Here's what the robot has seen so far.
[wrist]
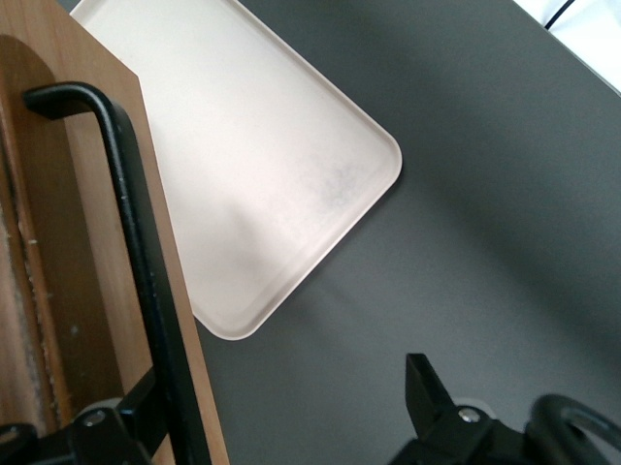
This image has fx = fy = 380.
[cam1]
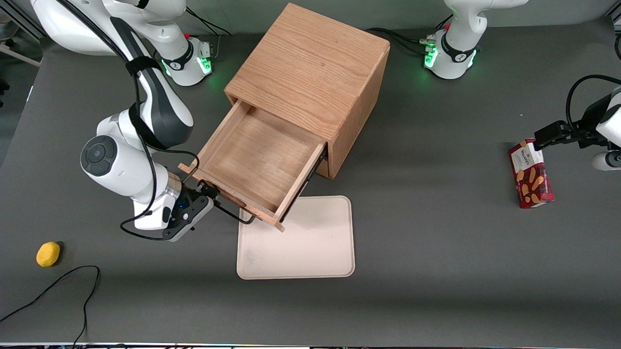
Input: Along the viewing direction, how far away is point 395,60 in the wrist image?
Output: Approximately 39.0 centimetres
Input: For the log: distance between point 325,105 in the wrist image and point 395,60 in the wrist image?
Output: Approximately 8.8 centimetres
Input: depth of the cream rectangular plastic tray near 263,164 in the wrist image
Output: Approximately 39.3 centimetres
